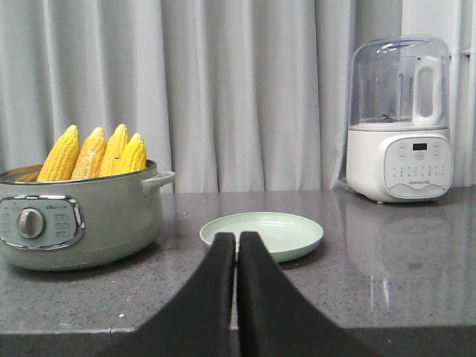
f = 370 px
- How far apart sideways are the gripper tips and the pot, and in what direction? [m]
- 0.212 meters to the left
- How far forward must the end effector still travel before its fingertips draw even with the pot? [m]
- 0.327 meters
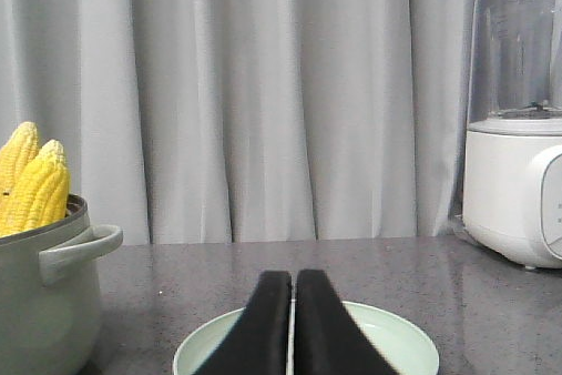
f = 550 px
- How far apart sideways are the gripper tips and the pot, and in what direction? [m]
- 0.175 meters to the left
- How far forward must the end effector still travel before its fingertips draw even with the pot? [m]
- 0.209 meters
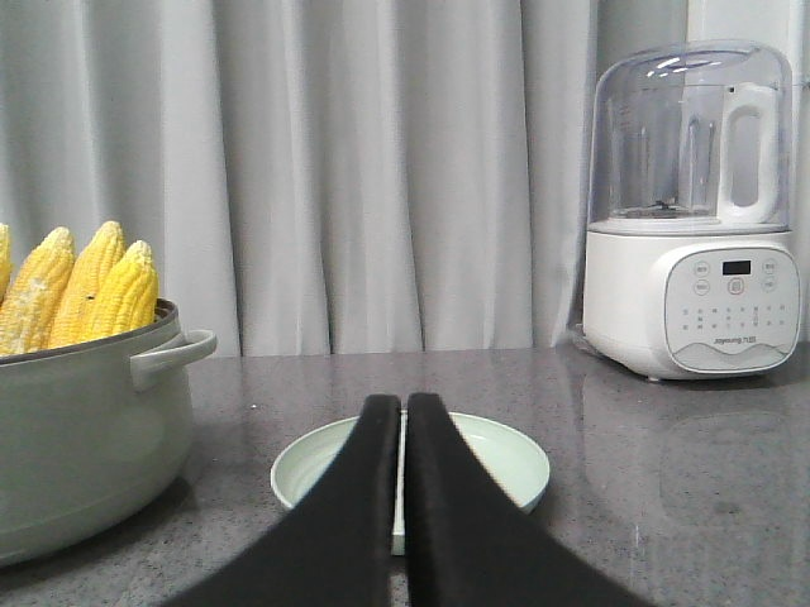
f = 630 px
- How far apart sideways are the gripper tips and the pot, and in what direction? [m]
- 0.185 meters to the left
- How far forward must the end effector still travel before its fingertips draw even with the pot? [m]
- 0.232 meters
